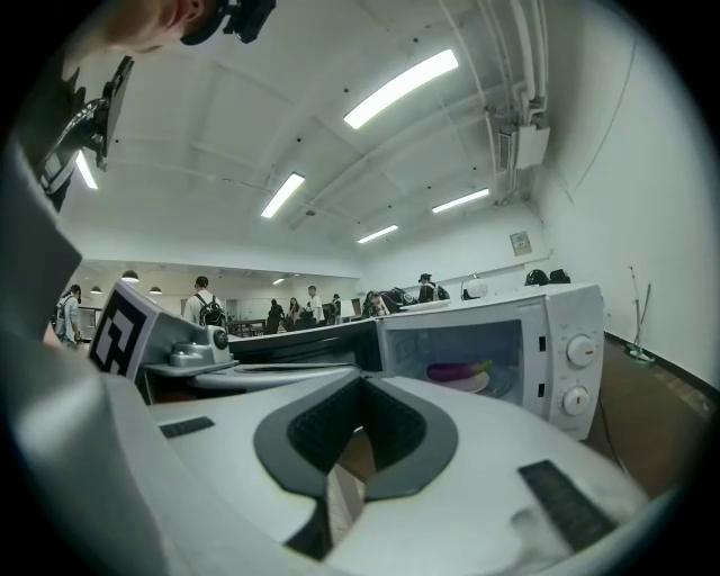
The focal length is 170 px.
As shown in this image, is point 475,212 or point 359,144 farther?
point 475,212

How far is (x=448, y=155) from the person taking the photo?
2.412 metres

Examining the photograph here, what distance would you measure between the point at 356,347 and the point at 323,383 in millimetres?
292

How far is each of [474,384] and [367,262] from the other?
5.159m

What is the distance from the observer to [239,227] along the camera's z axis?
3.344 metres

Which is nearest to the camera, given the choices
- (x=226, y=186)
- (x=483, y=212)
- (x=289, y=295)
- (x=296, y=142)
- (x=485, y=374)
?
(x=485, y=374)

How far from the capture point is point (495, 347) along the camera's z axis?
42.2 centimetres

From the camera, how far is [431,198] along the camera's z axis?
11.921ft

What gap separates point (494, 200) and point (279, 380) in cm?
496.1

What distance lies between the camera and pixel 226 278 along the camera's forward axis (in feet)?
12.664

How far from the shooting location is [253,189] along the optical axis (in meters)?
2.850

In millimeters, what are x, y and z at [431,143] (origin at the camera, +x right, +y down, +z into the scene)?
(1150, -2321, 2196)

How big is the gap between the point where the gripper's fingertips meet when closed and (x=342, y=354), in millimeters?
257

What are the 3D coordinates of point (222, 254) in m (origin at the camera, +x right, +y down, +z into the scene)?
(-3.061, -0.655, 3.096)

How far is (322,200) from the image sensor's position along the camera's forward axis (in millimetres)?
3424

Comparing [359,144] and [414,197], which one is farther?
[414,197]

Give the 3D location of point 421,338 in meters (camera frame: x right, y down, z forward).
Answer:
(0.206, 0.184, 0.552)

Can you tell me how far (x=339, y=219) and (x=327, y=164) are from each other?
1601 mm

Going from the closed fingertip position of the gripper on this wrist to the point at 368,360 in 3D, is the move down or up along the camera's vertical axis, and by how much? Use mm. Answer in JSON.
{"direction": "down", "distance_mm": 126}

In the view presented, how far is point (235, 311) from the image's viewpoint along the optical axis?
13.007 ft

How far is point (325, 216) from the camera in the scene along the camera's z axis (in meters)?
3.956

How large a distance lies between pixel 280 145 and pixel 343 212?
2.070 m

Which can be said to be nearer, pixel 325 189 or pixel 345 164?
pixel 345 164

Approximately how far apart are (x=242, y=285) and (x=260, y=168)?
3.065 metres

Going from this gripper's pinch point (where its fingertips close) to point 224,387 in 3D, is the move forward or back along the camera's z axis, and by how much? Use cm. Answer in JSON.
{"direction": "back", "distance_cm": 2.8}

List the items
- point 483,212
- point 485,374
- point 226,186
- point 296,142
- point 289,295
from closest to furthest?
1. point 485,374
2. point 296,142
3. point 226,186
4. point 483,212
5. point 289,295

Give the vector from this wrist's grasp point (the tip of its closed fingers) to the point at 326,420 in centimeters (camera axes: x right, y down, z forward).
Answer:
(-0.9, 1.1, -3.9)
